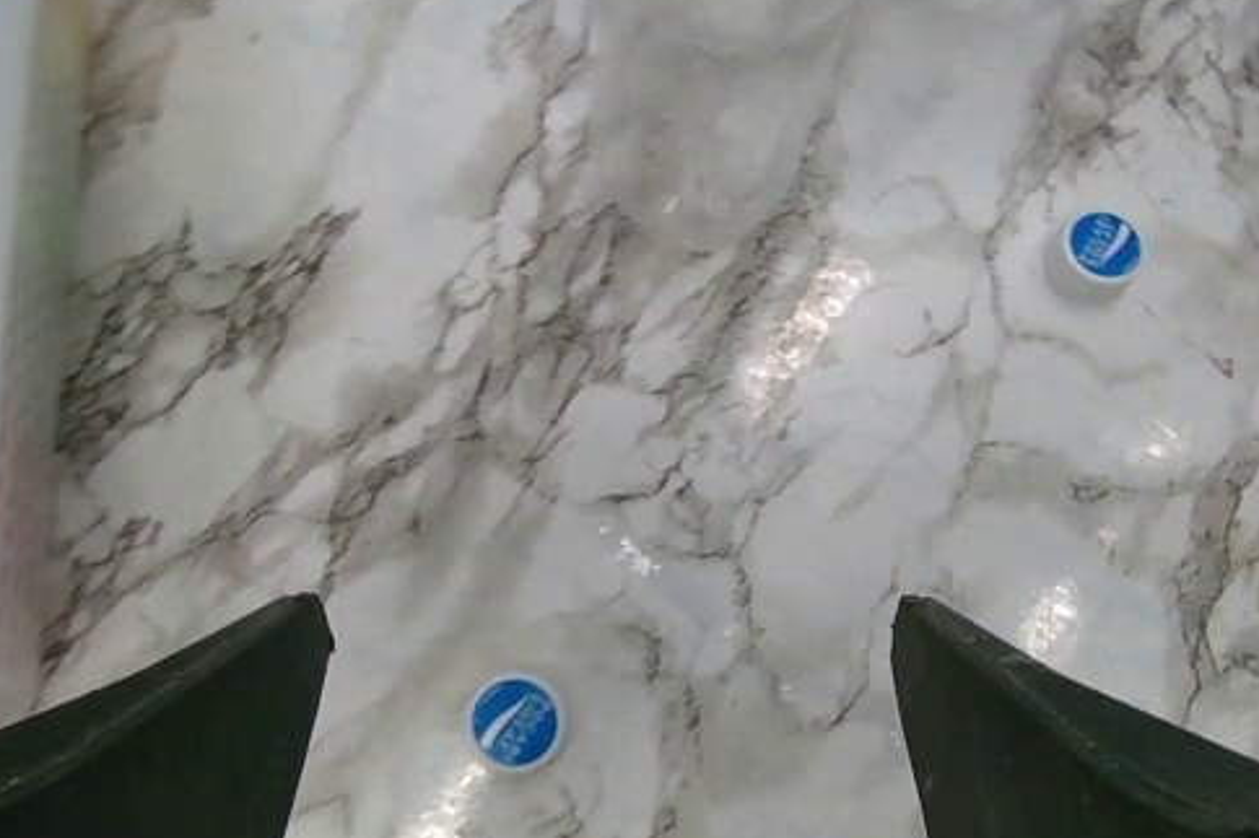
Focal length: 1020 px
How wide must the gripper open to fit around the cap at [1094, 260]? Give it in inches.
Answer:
1.2 inches
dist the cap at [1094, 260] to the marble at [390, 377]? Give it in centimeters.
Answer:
23.6 centimeters
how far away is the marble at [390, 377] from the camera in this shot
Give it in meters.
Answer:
0.332 meters
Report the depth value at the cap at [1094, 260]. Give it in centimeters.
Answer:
33.6 centimeters
